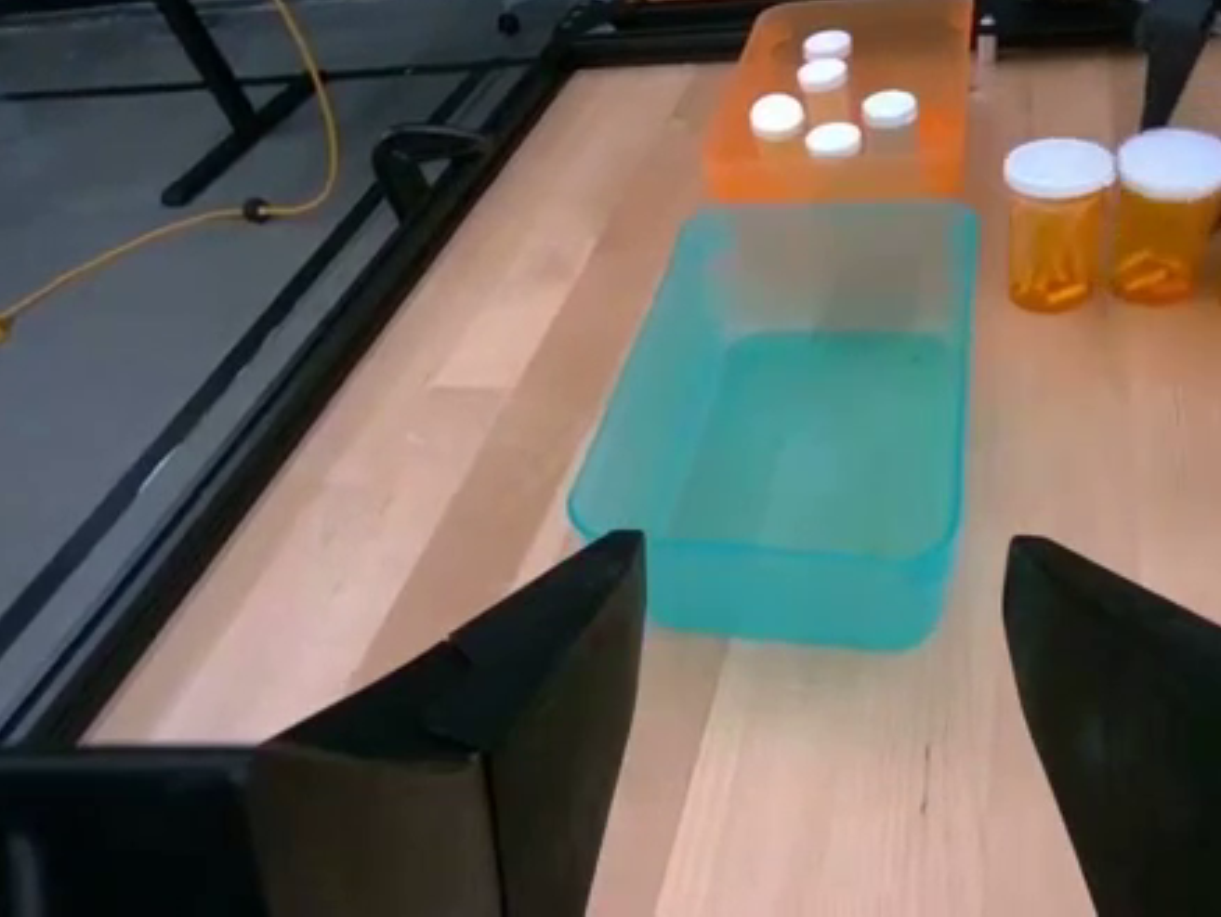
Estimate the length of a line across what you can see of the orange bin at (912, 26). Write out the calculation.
Actual size: about 13.1 cm
Edges: (721, 100), (969, 92)
Size in the image = sqrt((969 - 721)^2 + (100 - 92)^2) = 248 px
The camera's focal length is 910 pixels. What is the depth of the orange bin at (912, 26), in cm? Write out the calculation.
Depth = focal length * actual size / size in the image = 910 * 13.1 / 248 = 48.1 cm
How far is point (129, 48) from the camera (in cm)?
352.0
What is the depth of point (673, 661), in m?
0.33
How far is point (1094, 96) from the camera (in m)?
0.55
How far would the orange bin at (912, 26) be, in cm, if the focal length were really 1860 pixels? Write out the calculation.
Depth = focal length * actual size / size in the image = 1860 * 13.1 / 248 = 98.2 cm
